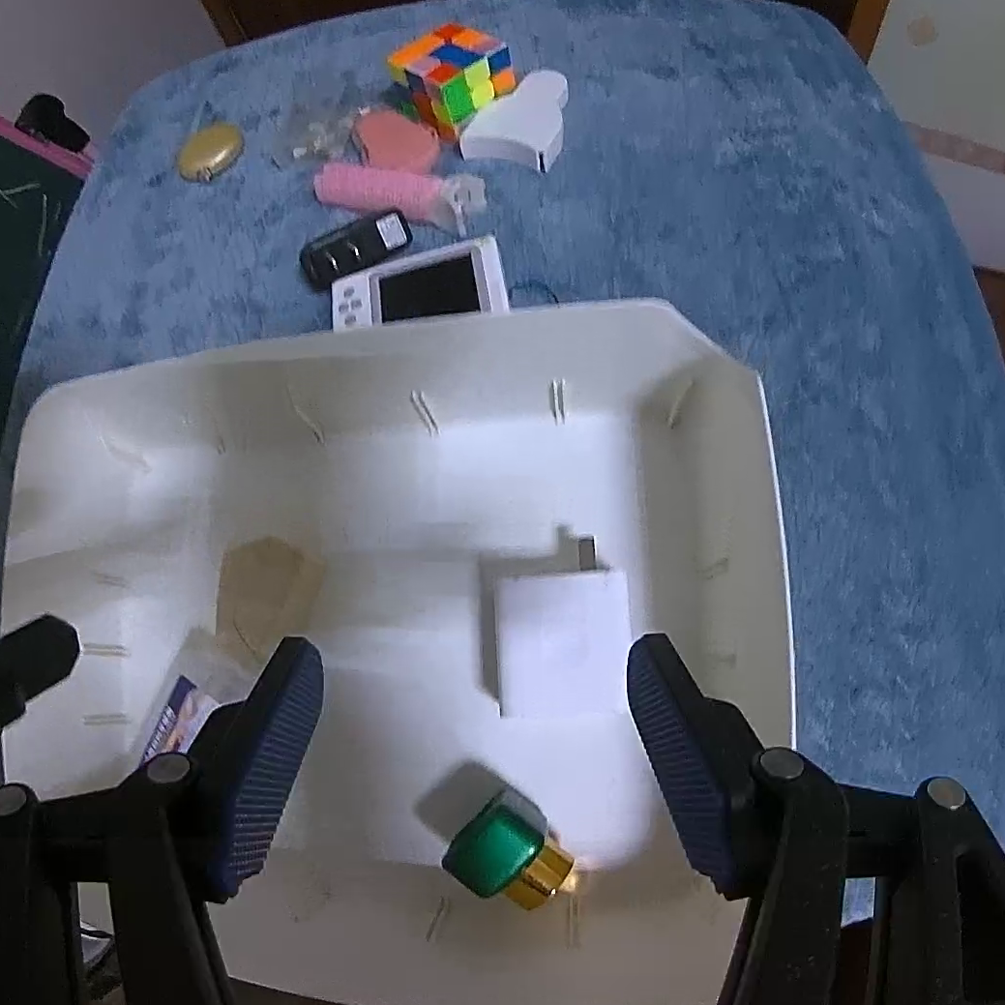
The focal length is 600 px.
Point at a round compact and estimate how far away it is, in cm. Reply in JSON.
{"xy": [210, 150], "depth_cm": 34.6}
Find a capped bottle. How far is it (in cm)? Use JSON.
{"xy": [505, 849], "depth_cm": 19.5}
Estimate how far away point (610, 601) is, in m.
0.219
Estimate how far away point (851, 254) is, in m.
0.269
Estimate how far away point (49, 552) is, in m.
0.232
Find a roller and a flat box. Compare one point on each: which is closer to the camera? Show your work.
Roller: at (377, 189), depth ≈ 30.3 cm
Flat box: at (556, 646), depth ≈ 21.7 cm
Compare the depths: 21.7 < 30.3
Closer to the camera: flat box
